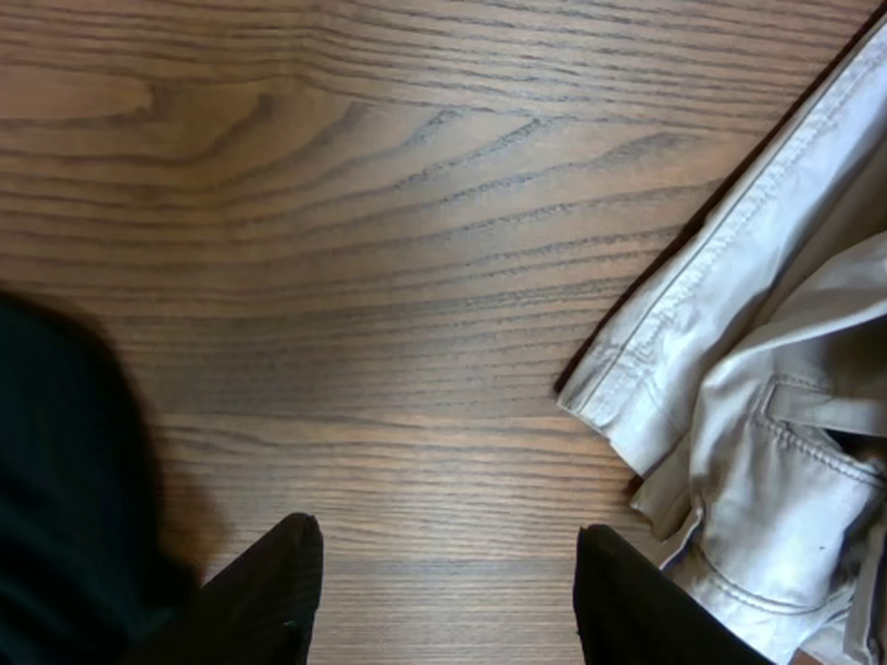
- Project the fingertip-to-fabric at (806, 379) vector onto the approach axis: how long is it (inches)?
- About 5 inches.
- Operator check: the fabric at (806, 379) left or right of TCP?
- Right.
